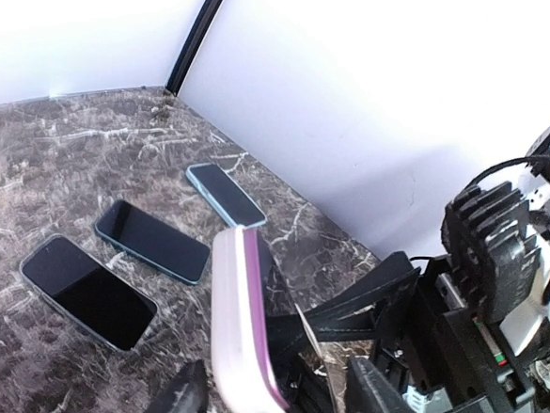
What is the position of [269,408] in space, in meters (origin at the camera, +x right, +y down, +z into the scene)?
(-0.001, 0.053, 0.073)

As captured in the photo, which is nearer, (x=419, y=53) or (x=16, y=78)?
(x=16, y=78)

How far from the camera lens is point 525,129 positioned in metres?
0.49

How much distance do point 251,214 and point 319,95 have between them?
0.33 meters

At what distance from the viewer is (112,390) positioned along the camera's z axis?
9.14 inches

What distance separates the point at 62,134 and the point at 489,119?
2.550 feet

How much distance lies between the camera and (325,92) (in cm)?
67.2

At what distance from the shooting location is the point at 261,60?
2.349ft

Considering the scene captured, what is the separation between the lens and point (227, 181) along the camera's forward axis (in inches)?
22.07

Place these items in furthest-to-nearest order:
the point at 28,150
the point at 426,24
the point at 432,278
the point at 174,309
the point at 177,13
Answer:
1. the point at 177,13
2. the point at 426,24
3. the point at 28,150
4. the point at 174,309
5. the point at 432,278

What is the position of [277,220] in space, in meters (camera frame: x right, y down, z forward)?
(0.005, 0.025, 0.571)

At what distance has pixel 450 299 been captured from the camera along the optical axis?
0.16m

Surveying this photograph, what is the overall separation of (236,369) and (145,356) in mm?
255

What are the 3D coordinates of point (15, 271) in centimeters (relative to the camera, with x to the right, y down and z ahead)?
(-26.7, 6.8, 25.3)

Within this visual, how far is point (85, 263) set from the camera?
30.1 centimetres

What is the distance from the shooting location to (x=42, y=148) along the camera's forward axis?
39.2cm

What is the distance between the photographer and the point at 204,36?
76.2 cm

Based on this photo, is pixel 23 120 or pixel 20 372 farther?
pixel 23 120

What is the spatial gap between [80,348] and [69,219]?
0.545 feet

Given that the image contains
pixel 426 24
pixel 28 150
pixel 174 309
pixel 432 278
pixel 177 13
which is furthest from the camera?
pixel 177 13

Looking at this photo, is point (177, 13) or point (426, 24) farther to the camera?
point (177, 13)

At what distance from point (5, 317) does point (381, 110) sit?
2.292ft

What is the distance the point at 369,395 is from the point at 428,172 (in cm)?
63.8
